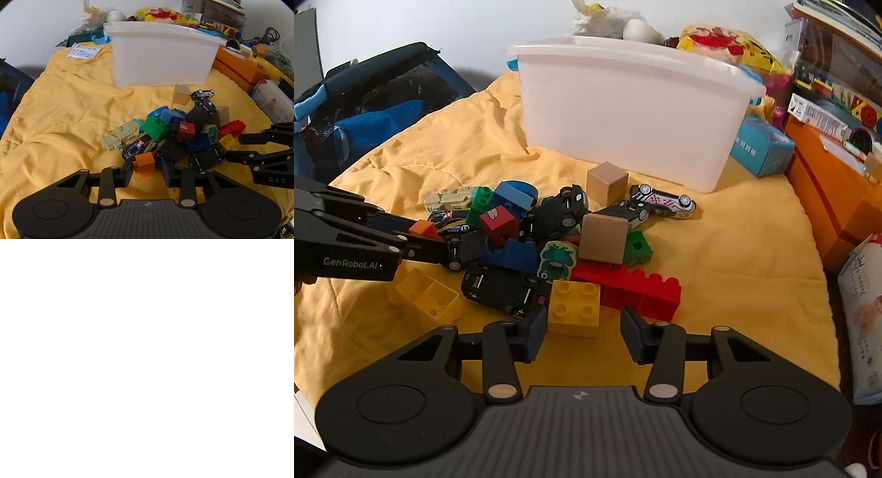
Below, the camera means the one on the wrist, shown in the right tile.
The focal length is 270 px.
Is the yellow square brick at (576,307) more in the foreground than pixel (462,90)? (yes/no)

yes

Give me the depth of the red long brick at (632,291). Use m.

roughly 0.172 m

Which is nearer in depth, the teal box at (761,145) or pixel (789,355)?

pixel (789,355)

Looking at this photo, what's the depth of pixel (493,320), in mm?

roughly 175 mm

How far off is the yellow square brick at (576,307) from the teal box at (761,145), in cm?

roughly 35.1 cm

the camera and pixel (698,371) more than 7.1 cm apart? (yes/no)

yes

